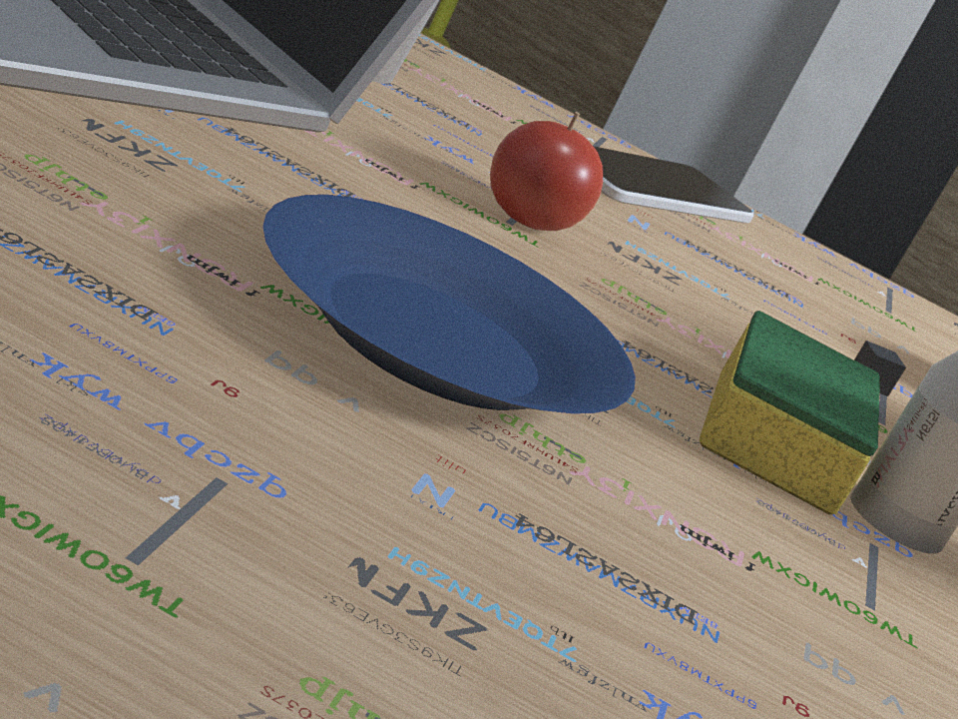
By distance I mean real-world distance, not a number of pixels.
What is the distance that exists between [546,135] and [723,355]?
148mm

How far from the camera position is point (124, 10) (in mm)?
845

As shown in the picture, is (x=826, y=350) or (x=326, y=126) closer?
(x=826, y=350)

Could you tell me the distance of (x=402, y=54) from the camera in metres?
0.986

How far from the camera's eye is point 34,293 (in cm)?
55.7

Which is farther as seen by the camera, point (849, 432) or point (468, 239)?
point (468, 239)

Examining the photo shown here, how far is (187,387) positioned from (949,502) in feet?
1.125

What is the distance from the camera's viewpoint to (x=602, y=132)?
44.57 inches

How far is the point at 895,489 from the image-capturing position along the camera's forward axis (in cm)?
70.0

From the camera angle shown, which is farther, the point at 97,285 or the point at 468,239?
the point at 468,239

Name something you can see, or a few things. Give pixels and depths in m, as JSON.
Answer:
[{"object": "plate", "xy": [447, 308], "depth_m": 0.702}, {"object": "sponge", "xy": [794, 413], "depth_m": 0.685}]

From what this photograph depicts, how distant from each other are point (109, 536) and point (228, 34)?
0.501m

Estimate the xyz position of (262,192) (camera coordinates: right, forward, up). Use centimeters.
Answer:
(-10.0, 73.9, 7.7)

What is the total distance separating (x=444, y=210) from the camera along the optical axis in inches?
32.69

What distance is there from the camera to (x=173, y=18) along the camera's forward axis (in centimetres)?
87.1

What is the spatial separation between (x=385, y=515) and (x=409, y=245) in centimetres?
21.9

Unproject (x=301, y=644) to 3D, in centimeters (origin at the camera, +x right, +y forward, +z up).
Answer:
(-4.9, 44.6, -8.0)

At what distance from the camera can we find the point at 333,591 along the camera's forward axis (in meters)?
0.476
